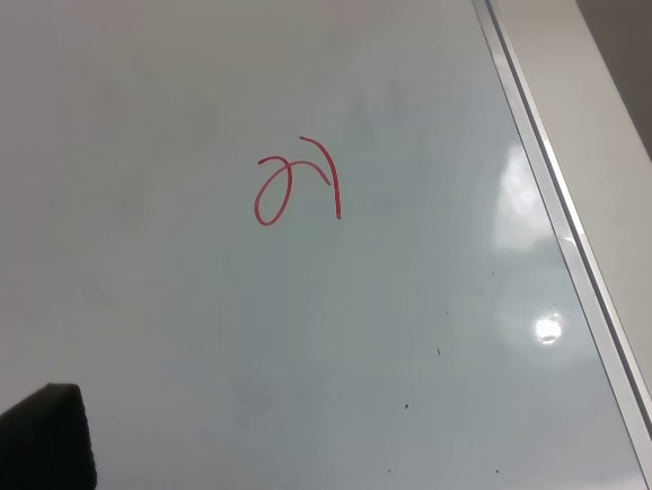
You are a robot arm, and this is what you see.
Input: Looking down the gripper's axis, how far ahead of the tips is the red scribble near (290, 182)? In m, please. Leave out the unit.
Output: 0.349
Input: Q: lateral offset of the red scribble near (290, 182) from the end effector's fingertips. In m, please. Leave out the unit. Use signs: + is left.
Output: 0.049
